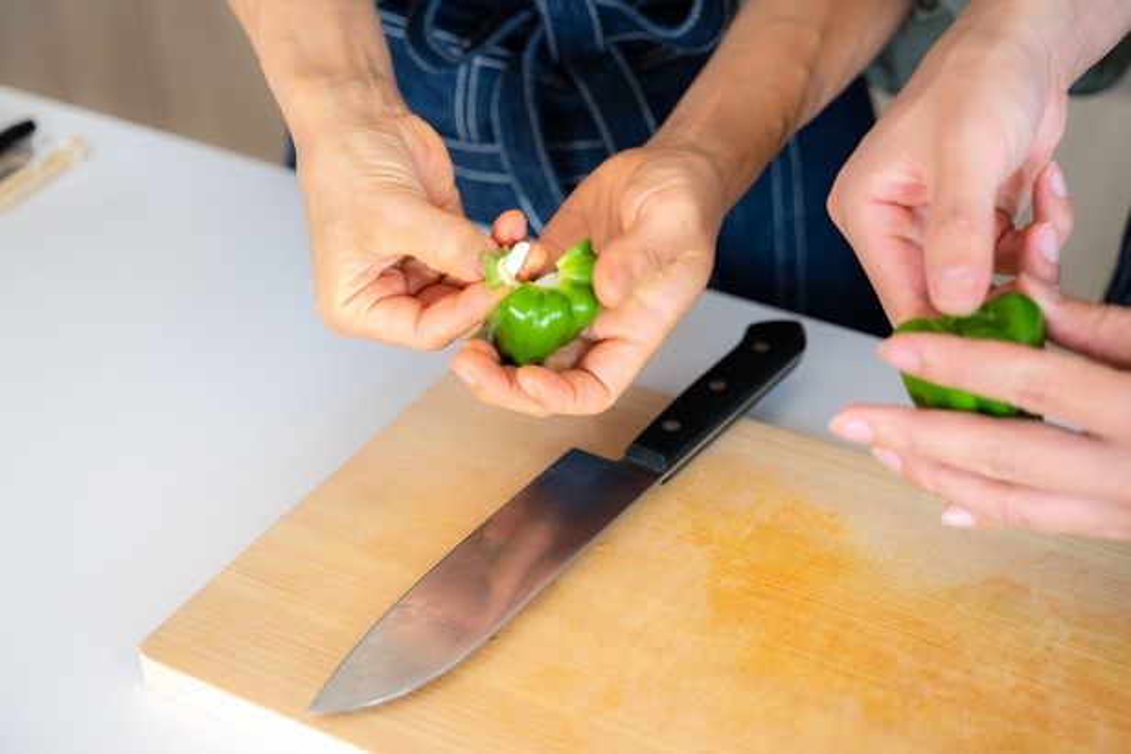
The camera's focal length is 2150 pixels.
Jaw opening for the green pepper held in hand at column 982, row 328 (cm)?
5.1

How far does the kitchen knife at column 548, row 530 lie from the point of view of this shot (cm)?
93.5

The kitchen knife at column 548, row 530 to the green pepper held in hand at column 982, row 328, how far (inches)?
8.1

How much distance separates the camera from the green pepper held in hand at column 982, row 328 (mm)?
874

